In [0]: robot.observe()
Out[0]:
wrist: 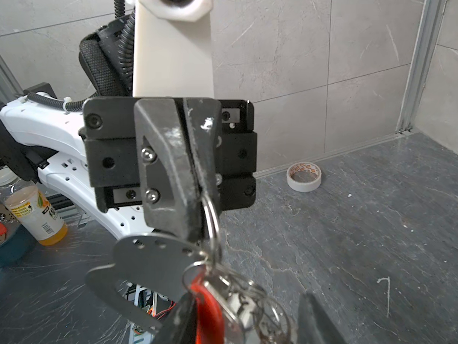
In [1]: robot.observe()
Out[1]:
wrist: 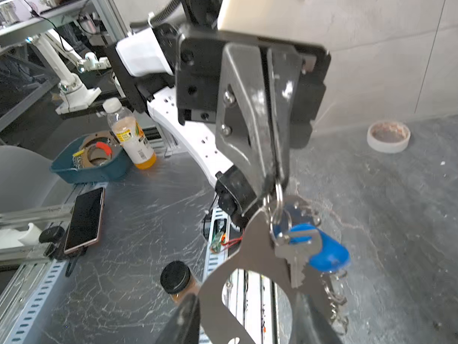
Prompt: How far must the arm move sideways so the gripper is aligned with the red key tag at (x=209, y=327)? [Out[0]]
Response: left 1.2 cm

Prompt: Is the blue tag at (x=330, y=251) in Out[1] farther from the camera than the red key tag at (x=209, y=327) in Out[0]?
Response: yes

